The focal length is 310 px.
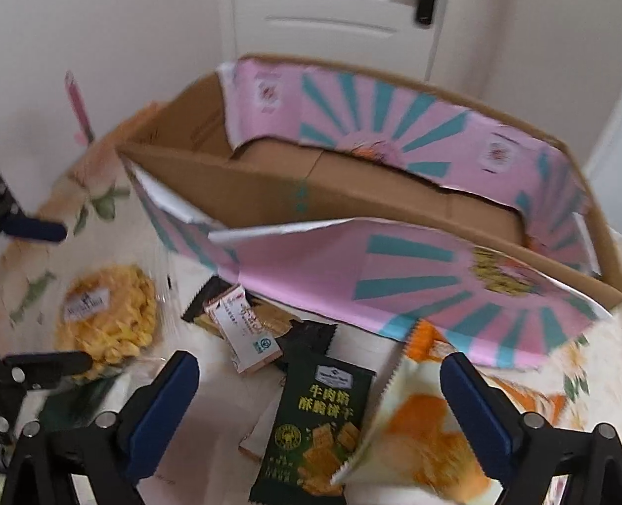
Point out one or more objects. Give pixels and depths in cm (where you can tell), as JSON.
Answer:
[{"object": "white-and-orange chip packet", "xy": [420, 442], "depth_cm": 11.3}, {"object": "open cardboard box", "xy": [366, 190]}, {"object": "dark green cracker packet", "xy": [315, 433], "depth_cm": 13.8}]

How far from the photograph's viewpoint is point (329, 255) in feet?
0.49

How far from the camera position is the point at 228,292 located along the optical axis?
19.4 cm

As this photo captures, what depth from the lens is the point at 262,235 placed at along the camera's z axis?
5.10 inches

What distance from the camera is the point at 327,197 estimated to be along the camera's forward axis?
0.410ft

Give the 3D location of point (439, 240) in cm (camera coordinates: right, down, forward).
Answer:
(5.3, -0.5, 11.8)

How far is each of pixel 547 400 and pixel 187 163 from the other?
0.24 m

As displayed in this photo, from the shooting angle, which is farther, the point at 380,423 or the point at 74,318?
the point at 74,318

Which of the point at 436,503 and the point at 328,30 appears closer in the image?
the point at 436,503

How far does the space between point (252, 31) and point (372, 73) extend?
1.05m

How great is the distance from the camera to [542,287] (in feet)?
0.37

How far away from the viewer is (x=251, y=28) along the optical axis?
92.8 centimetres

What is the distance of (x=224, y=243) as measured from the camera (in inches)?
5.66

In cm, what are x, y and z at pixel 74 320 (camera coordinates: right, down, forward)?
(-15.7, 4.2, 15.1)

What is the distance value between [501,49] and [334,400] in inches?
39.04

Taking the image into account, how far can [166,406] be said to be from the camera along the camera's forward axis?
78mm

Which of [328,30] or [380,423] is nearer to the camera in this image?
[380,423]

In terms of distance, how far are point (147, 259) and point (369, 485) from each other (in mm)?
228
